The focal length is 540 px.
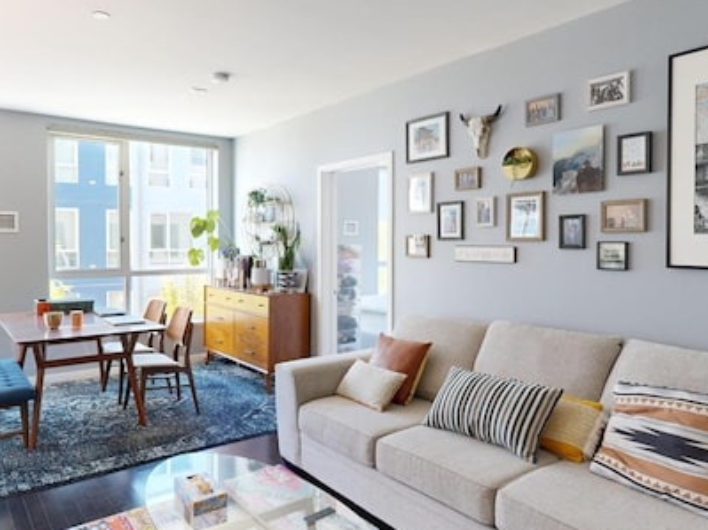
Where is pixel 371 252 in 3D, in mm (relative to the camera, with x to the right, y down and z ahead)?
(144, -110, 4629)

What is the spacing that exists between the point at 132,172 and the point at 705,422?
5155mm

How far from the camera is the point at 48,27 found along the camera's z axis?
2.78 metres

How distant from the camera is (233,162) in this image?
604 centimetres

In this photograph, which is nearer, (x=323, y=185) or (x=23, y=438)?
(x=23, y=438)

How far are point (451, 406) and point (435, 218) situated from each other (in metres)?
1.51

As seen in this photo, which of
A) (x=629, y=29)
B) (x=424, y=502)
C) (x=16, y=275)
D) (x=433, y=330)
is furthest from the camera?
(x=16, y=275)

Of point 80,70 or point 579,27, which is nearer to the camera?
point 579,27

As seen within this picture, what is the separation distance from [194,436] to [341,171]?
2.44m

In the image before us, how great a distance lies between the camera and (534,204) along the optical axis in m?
3.10

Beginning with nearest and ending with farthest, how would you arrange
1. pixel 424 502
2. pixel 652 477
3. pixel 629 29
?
pixel 652 477
pixel 424 502
pixel 629 29

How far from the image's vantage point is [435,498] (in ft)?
7.30

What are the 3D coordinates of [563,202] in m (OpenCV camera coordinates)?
(1.13, -0.34, 2.98)

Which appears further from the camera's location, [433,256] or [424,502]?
[433,256]

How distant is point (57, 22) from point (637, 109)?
2.99 metres

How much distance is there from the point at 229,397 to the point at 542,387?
2.83 m

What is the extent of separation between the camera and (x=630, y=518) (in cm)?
179

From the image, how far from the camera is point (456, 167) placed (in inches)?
139

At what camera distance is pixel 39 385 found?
327 cm

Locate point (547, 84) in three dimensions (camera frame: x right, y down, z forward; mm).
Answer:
(1068, -1007, 3019)

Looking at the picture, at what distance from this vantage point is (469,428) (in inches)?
96.8

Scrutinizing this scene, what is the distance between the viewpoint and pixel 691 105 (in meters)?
2.49

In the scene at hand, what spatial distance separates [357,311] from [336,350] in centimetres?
39
